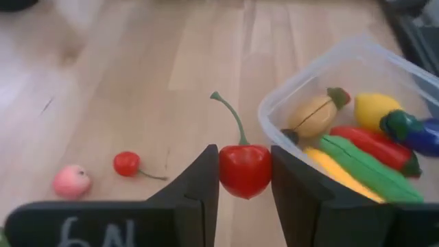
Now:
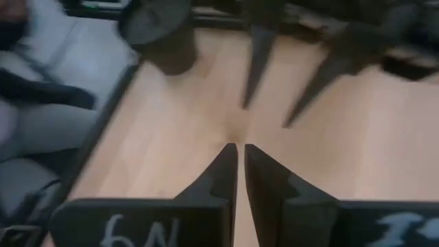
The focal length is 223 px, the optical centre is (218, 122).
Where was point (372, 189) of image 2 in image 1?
[182, 71]
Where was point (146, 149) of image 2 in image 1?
out of view
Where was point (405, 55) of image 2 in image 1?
out of view
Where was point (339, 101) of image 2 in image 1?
[163, 20]
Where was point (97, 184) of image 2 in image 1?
out of view
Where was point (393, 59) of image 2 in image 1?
out of view
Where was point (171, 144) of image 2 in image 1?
out of view
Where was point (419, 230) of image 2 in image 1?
on the gripper
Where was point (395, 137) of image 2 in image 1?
[202, 39]
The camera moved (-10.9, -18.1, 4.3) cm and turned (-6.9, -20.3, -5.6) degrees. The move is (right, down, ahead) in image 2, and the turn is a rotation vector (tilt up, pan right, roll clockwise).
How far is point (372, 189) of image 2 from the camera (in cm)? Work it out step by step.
In image 1: (182, 71)
Lens distortion: small
Without the rotation = (182, 71) rotated by (6.9, 20.3, 5.6) degrees = (269, 41)
Shift in y = 41 - 189 = -148 px
Pixels from centre = 41 - 122 = -81 px
Depth = (focal length * move down - pixels from centre * move ahead) / shift = (223 * (-18.1) - (-81) * 4.3) / (-148) = (-4036.3 - (-348.3)) / (-148) = -3688 / (-148) = 24.9 cm
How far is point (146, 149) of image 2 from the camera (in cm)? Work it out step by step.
In image 1: out of view, so can't triangulate
Estimated depth ~ 34.2 cm
